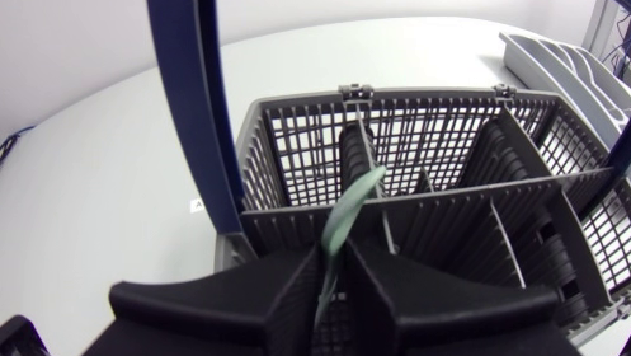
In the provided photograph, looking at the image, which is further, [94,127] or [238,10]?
[238,10]

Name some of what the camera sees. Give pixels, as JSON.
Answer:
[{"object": "grey drawer organizer", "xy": [570, 69]}, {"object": "utensil", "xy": [354, 205]}]

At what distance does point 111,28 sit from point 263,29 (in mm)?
316

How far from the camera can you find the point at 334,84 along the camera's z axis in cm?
36.9

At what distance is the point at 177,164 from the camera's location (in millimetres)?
296

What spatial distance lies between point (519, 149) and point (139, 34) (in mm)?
608

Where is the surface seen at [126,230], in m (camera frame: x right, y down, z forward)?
(-0.193, 0.054, 0.244)

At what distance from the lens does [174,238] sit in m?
0.24

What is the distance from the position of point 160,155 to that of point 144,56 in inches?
12.20

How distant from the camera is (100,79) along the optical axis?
0.46m

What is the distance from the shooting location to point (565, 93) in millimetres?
265

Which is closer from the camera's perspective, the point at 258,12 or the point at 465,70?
the point at 465,70

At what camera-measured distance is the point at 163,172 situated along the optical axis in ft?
0.95

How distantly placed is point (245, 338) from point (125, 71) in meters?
0.63

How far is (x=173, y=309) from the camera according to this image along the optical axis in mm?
39

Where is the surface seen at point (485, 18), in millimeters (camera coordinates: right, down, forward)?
(466, -444, 606)

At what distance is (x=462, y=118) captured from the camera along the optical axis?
0.559 feet

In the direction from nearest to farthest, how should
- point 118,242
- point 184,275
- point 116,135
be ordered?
1. point 184,275
2. point 118,242
3. point 116,135
